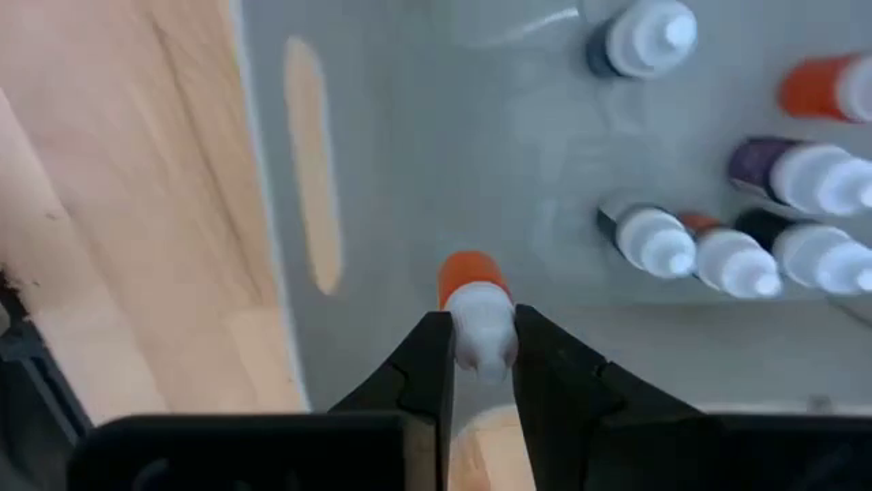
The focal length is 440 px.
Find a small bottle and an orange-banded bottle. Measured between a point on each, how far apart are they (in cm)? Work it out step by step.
Small bottle: at (807, 175), depth: about 11.7 cm
Orange-banded bottle: at (473, 291), depth: about 10.6 cm
Gap in the image plane: about 9.5 cm
Depth gap = 11.7 - 10.6 = 1.1 cm
Total distance = sqrt(gap in the image plane^2 + depth gap^2) = sqrt(9.5^2 + 1.1^2) = 9.6 cm
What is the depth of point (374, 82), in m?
0.153
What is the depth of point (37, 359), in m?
0.203
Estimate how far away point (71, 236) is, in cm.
18.2
